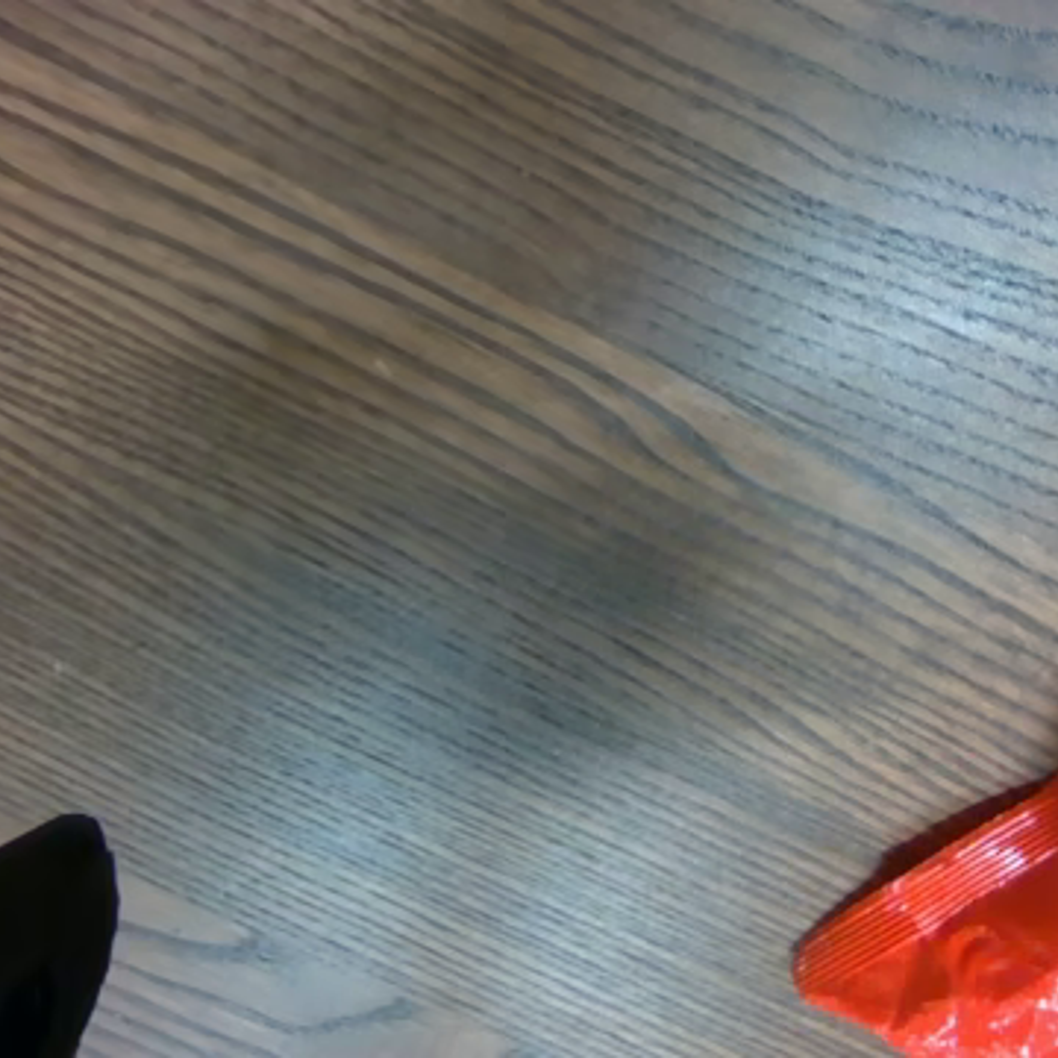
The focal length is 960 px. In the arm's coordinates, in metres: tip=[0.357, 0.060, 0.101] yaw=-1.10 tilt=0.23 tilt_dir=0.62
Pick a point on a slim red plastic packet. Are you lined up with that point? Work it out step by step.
Slim red plastic packet: at (968, 959)
Going straight down, the gripper lands at: (617, 575)
Gap right in the image ≈ 0.082 m
Gap up in the image ≈ -0.090 m
Image right, in the arm's axes = (cos(yaw), sin(yaw)) = (cos(-1.10), sin(-1.10)) = (0.454, -0.891)
Image up, in the arm's axes = (-sin(yaw), cos(yaw)) = (0.891, 0.454)
Move = gap right * image right + gap up * image up = 0.082 * (0.454, -0.891) + (-0.090) * (0.891, 0.454) = (-0.043, -0.114) m
Target = tip + move = (0.357, 0.060) + (-0.043, -0.114) = (0.314, -0.054) m
Length of the move = sqrt((-0.043)^2 + (-0.114)^2) = 0.122 m
Lined up (within 0.02 m)? 0.122 >= 0.02, so no
